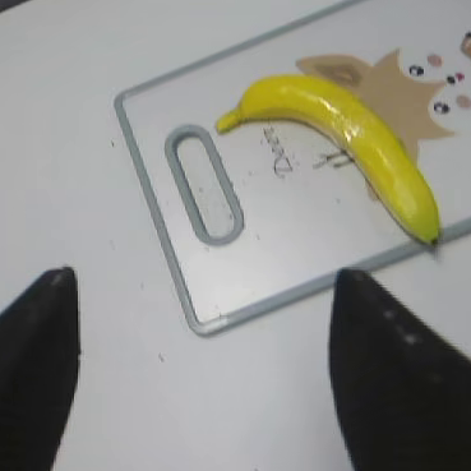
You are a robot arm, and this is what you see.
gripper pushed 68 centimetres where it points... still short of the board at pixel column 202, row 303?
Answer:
no
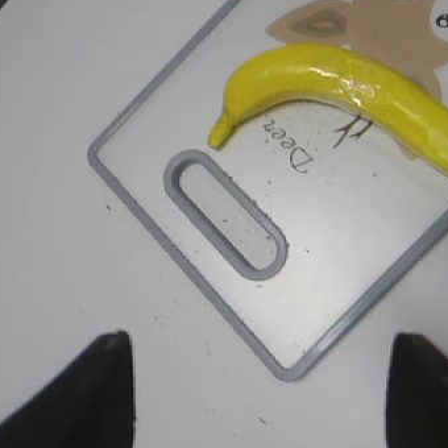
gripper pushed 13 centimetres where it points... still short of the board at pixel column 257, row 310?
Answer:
yes
